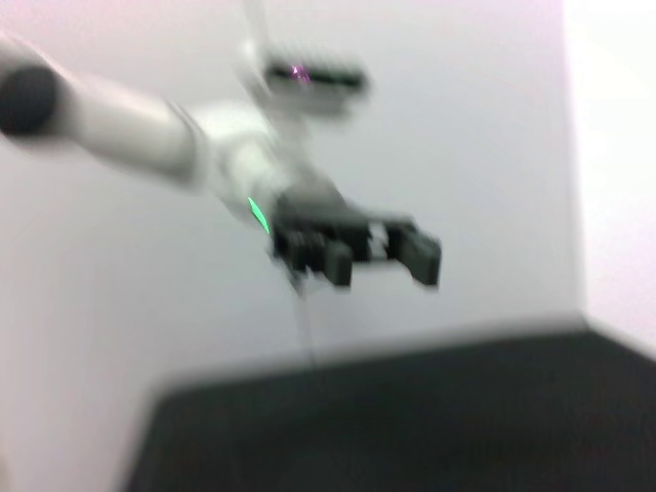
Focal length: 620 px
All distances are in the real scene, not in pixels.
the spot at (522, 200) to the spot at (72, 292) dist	23 inches.
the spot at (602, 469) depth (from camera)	22 inches.
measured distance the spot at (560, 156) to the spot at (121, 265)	23 inches.
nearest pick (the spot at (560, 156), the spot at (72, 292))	The spot at (72, 292).
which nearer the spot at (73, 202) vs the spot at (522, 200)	The spot at (73, 202).
